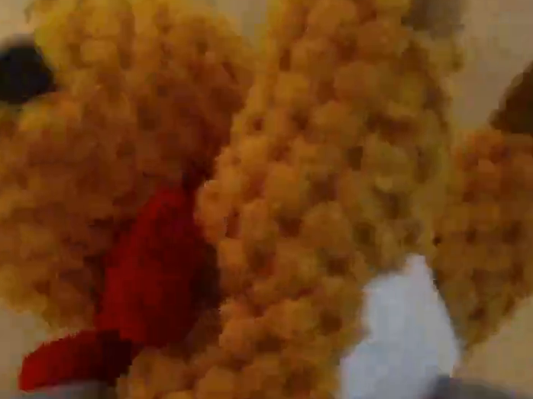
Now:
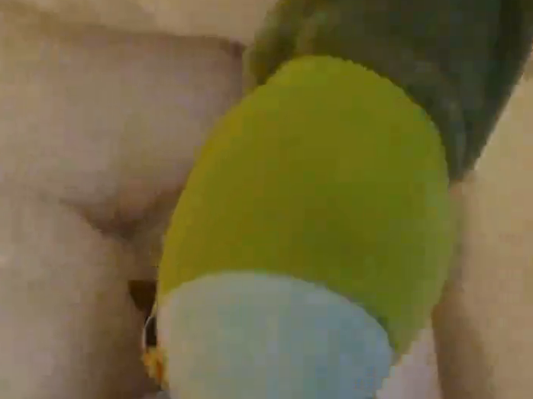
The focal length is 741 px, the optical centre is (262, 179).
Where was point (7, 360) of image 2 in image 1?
out of view
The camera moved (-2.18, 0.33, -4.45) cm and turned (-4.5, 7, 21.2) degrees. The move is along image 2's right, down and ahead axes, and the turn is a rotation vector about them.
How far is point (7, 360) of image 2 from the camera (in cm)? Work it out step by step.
In image 1: out of view, so can't triangulate
Depth by eye ~ 25.7 cm
